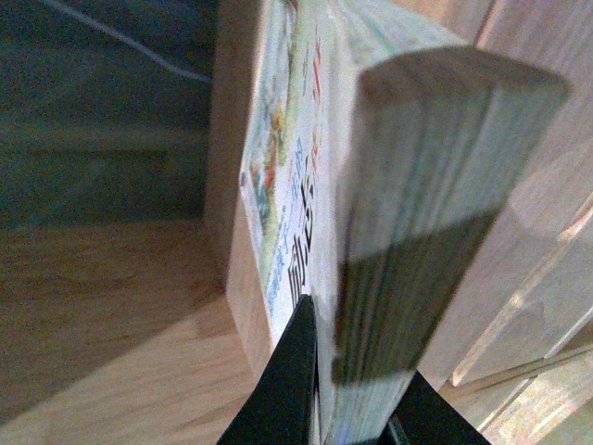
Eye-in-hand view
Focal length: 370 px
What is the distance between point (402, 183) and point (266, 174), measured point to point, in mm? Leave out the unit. 164
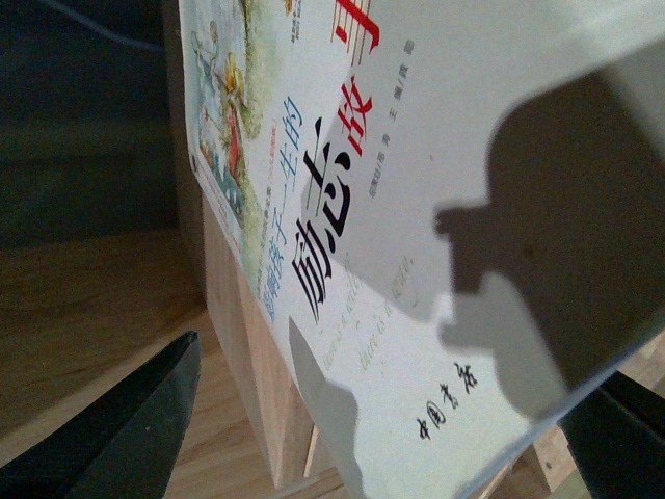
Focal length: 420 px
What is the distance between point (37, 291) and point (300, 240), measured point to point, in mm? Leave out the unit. 338
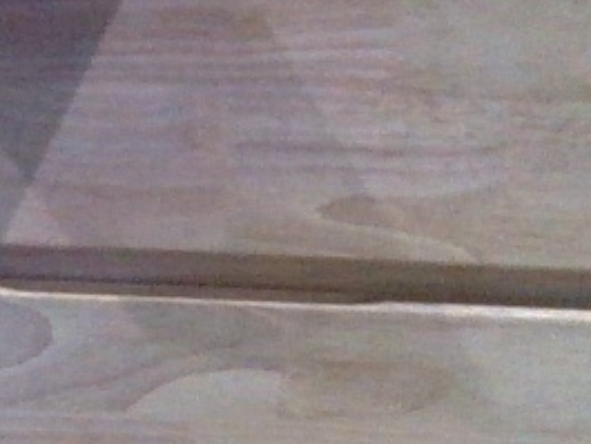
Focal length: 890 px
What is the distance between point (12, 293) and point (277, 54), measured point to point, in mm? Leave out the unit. 171
